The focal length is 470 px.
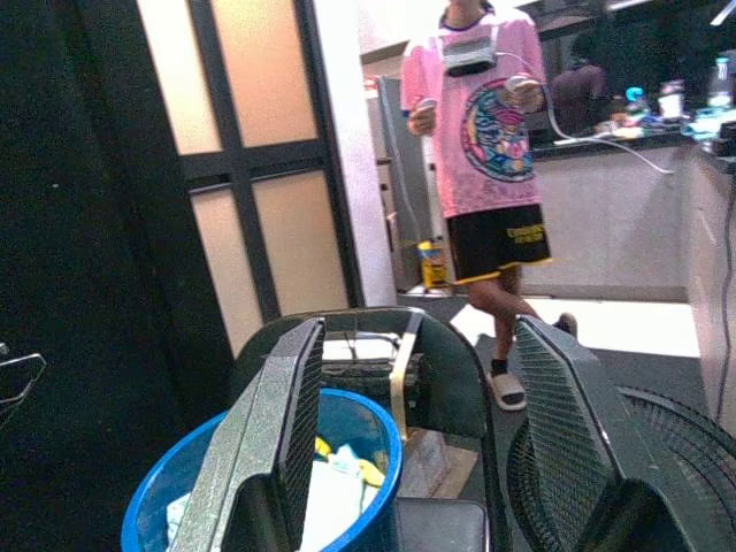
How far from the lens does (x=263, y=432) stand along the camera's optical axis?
7.5cm

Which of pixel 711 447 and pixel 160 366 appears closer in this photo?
pixel 711 447

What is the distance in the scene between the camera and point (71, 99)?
1.928ft

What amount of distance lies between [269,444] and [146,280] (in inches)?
27.05

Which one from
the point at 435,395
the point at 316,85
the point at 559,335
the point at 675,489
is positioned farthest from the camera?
the point at 316,85

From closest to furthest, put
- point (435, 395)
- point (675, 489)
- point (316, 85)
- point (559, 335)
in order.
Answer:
point (675, 489) → point (559, 335) → point (435, 395) → point (316, 85)

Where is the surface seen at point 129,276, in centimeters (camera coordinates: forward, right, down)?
(66.2, -34.1, 0.9)

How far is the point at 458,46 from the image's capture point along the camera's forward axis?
139.2 centimetres

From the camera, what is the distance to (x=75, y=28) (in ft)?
1.939

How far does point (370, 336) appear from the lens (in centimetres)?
69.1

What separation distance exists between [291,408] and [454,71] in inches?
59.17

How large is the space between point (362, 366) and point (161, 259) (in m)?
0.346

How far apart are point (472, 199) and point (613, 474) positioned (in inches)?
58.45

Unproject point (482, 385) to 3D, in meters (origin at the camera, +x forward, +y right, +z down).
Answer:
(0.655, 0.160, 0.163)

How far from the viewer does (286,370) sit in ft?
0.287

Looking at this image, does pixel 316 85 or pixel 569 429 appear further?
pixel 316 85

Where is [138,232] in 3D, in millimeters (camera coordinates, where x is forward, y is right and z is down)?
(673, -333, -54)

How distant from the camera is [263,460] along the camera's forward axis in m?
0.070

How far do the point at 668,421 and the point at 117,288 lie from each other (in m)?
0.751

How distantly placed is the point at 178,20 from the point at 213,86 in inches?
5.90

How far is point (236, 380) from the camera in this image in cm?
77.7

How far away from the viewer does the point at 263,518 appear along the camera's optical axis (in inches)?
2.78

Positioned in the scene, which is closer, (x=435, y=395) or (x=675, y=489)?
(x=675, y=489)
